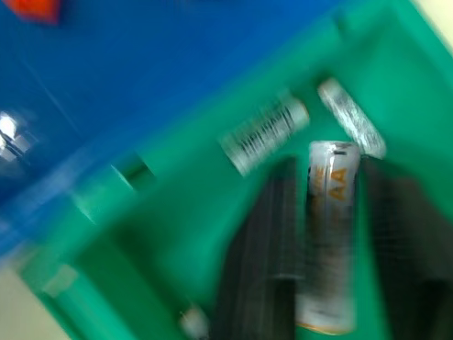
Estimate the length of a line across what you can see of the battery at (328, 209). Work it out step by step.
Physical span ≈ 4.9 cm
Edges: (325, 332), (330, 140)
Apparent span = √((330 - 325)² + (332 - 140)²) = 192 px
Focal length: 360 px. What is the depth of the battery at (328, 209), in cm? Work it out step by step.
Distance = focal length × physical span / apparent span = 360 × 4.9 / 192 = 9.2 cm
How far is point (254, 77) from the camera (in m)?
0.123
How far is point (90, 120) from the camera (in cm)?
17.3
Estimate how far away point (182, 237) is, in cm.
17.2
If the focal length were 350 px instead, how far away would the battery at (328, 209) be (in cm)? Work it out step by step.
Distance = focal length × physical span / apparent span = 350 × 4.9 / 192 = 8.9 cm
